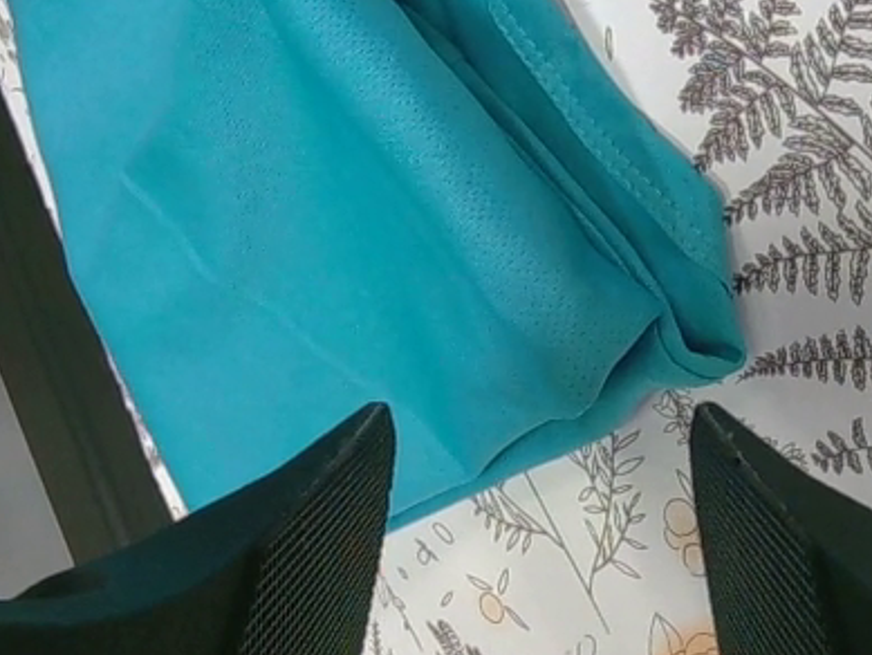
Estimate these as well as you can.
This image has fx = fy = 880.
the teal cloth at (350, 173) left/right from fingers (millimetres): left: 45
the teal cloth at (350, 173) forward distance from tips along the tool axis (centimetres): 8
